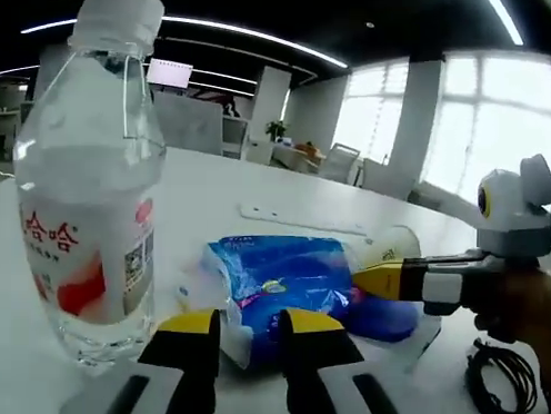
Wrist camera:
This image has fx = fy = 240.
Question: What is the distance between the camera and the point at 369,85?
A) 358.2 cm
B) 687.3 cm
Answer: A

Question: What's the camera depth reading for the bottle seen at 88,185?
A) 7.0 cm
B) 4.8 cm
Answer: B

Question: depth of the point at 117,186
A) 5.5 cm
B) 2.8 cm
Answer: A

